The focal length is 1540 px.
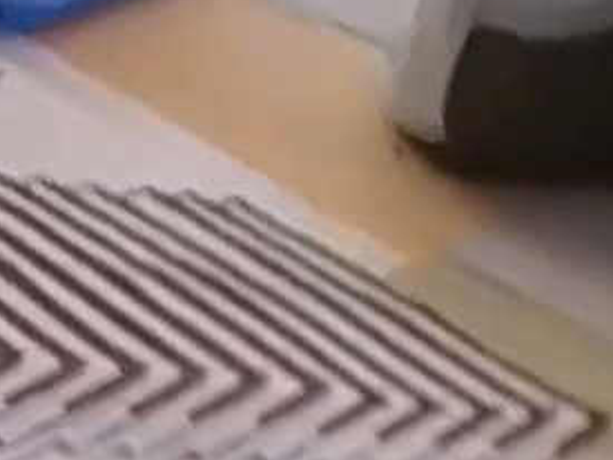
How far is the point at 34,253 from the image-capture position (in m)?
0.781

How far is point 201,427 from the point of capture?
2.138 ft

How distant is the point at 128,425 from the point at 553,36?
329 mm

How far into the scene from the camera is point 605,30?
0.821 metres

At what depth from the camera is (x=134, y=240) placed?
78.6cm

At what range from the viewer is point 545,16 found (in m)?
0.816

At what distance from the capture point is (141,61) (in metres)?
1.024

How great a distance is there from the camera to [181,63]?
1.044 metres

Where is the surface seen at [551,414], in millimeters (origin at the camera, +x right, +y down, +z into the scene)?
(111, 83, 698)

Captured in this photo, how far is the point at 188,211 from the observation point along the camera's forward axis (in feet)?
2.676

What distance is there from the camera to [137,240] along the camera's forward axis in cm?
78.9

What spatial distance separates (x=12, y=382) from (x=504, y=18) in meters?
0.330

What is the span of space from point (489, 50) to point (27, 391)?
32.3 cm

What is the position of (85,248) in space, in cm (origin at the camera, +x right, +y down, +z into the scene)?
(-11.1, 0.9, 77.9)

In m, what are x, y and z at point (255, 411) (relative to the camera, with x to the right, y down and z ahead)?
(-0.022, 0.078, 0.664)
